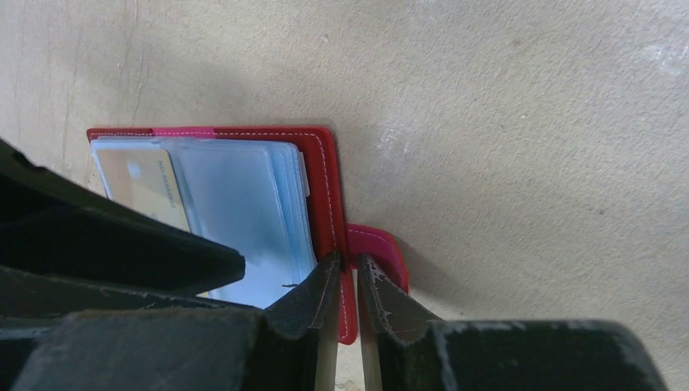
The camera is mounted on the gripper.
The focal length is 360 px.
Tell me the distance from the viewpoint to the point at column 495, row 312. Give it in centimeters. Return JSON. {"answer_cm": 13.4}
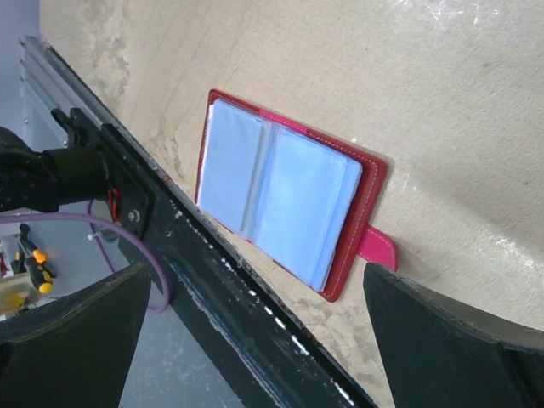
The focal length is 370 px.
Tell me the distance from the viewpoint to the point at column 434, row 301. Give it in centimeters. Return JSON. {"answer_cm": 10.0}
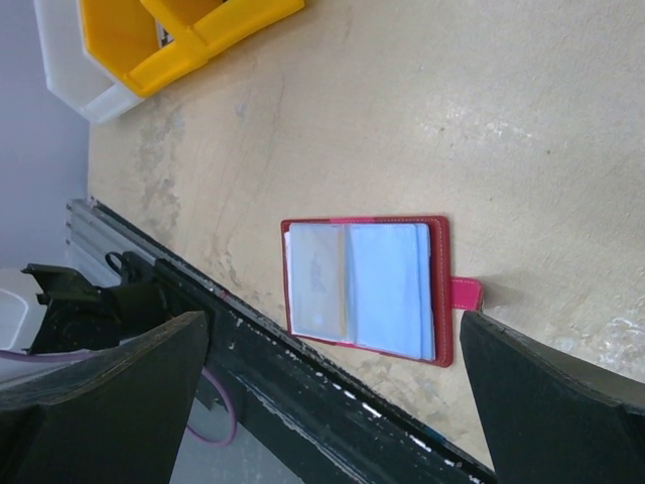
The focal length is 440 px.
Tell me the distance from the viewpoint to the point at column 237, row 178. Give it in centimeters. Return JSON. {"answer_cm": 43.0}
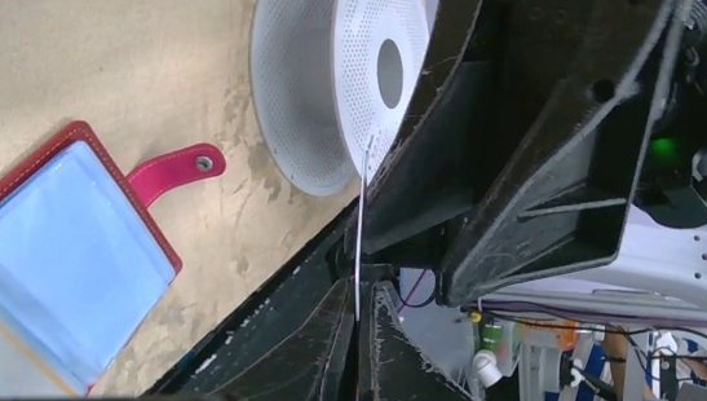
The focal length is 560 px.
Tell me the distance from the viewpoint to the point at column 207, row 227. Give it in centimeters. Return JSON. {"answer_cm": 35.6}
